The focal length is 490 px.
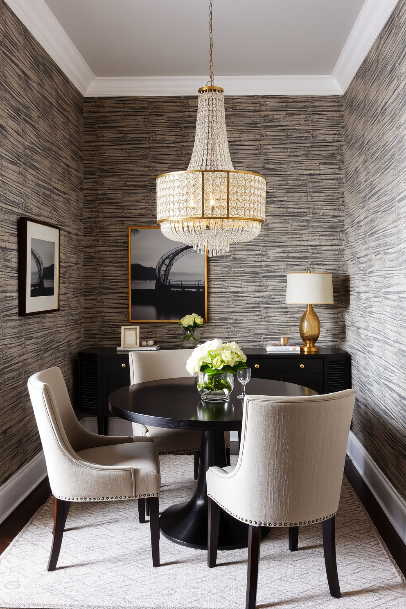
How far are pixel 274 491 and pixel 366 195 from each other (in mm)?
2402

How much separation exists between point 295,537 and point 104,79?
381cm

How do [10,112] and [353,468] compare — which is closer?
[10,112]

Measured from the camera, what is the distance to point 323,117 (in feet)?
14.1

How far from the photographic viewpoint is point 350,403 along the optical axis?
76.5 inches

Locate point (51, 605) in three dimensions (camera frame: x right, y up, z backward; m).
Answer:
(-0.62, -1.23, -2.01)

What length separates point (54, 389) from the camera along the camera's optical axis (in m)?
2.52

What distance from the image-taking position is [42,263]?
3.36 m

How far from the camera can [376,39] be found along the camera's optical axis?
322cm

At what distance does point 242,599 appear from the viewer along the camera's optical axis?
205cm

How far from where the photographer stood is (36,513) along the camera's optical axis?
2.85m

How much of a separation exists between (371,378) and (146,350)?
69.8 inches

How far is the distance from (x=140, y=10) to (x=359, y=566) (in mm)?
3412

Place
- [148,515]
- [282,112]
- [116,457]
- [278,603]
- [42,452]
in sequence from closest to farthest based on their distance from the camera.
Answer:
[278,603]
[116,457]
[148,515]
[42,452]
[282,112]

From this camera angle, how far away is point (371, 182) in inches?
133

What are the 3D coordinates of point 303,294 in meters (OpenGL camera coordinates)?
(0.78, 0.08, -3.87)

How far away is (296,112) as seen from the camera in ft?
14.1

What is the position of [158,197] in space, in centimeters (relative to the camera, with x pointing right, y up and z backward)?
(-24, 58, -268)

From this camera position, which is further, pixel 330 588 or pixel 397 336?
pixel 397 336

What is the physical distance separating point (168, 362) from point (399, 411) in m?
1.48

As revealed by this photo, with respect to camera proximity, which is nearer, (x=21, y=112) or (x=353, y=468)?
(x=21, y=112)

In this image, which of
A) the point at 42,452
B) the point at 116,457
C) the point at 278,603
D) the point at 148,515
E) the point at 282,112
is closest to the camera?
the point at 278,603

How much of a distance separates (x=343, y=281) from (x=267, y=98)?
5.65ft
